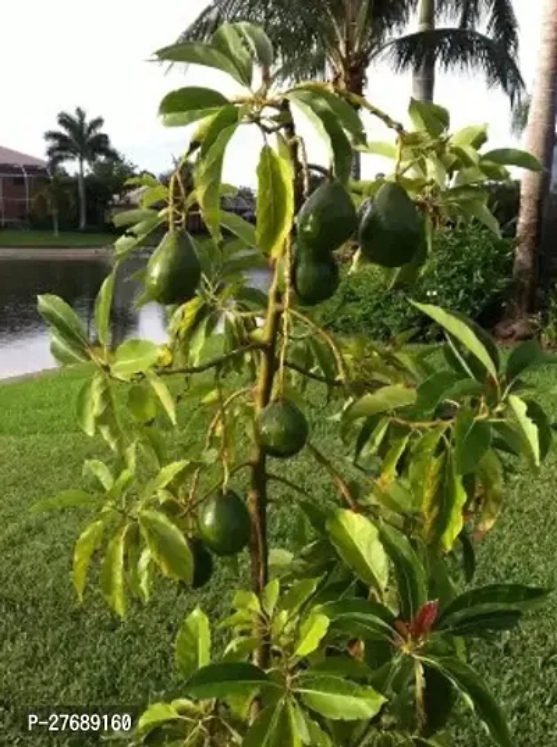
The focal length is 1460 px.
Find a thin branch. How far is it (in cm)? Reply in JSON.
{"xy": [215, 360], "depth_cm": 202.7}
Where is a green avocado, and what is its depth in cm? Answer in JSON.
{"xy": [390, 228], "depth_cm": 194.7}
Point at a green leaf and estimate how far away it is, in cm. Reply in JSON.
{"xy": [213, 167], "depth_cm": 190.8}
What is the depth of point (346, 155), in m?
1.914
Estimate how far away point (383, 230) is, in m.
1.948
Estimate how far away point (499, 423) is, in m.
1.938
